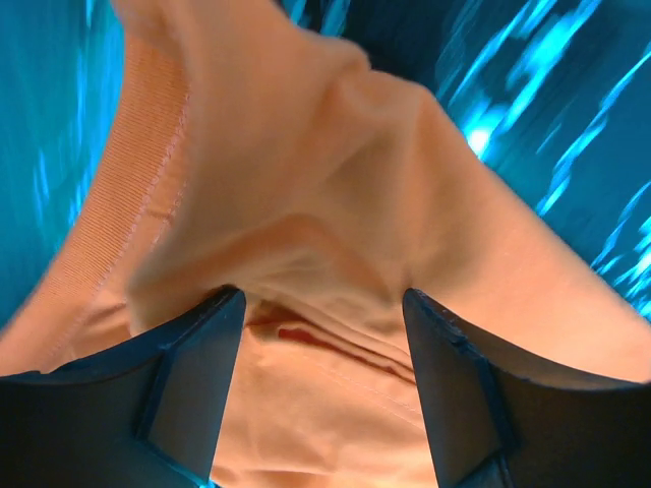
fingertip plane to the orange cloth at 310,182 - 1.4 centimetres
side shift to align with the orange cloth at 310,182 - left: 0.3 centimetres
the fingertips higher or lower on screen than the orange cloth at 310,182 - lower
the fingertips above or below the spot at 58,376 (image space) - above
